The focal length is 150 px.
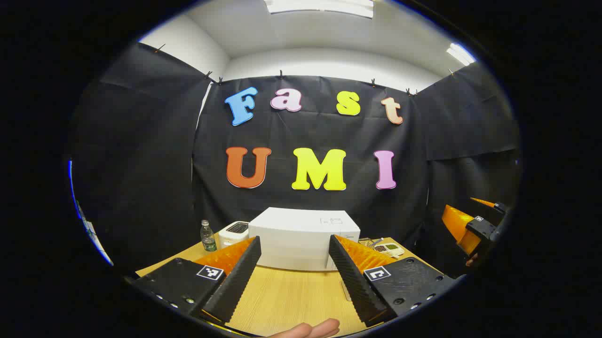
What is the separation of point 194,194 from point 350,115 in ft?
4.022

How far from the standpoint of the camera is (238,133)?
927mm

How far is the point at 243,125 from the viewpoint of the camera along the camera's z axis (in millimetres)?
934

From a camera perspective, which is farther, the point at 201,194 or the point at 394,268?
the point at 201,194

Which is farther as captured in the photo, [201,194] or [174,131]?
[201,194]

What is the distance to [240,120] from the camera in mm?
933

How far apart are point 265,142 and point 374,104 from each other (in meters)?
0.871

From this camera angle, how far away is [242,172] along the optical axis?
89.9cm

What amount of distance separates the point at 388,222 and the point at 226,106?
148.0 centimetres

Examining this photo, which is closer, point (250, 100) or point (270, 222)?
point (270, 222)

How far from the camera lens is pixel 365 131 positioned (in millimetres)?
916

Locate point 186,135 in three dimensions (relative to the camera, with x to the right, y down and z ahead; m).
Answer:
(-0.727, -0.264, 0.755)

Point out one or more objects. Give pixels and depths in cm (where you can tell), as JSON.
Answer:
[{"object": "white microwave oven", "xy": [301, 236], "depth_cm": 43.9}, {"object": "wooden table", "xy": [282, 300]}, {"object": "clear water bottle", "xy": [207, 235]}, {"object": "white toaster", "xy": [233, 231], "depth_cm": 52.2}]

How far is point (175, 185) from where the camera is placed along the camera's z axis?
681 mm

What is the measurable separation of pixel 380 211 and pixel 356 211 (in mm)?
168

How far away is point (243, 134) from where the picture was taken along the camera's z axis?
0.928 metres

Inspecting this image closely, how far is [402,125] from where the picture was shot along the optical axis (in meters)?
0.863

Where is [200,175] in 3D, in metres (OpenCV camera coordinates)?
(-0.638, 0.028, 0.829)
